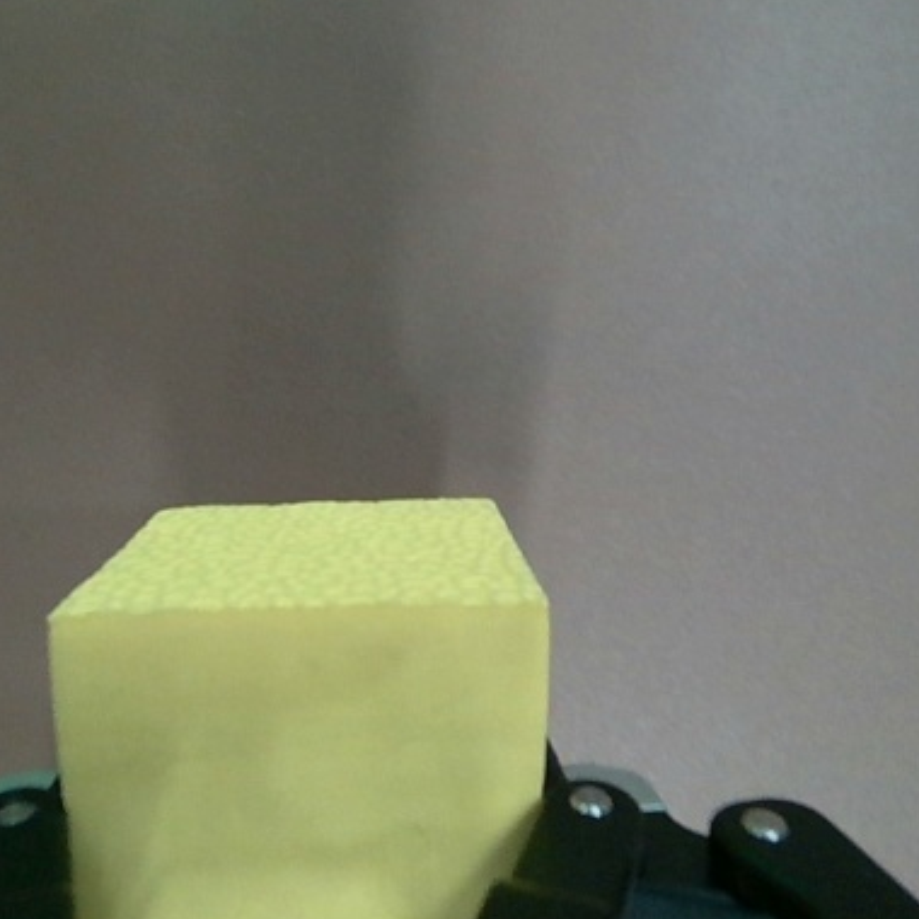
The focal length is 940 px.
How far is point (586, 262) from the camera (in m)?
0.229
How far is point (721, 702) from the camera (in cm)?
21.6
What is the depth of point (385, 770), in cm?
10.8
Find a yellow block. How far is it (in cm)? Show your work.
Location: (303, 690)
Edge pixels: (56, 723), (545, 723)
Apparent size = 545 - 56 = 489 px
True size ≈ 5.7 cm
Distance = focal length × true size / apparent size = 940 × 5.7 / 489 = 11.0 cm
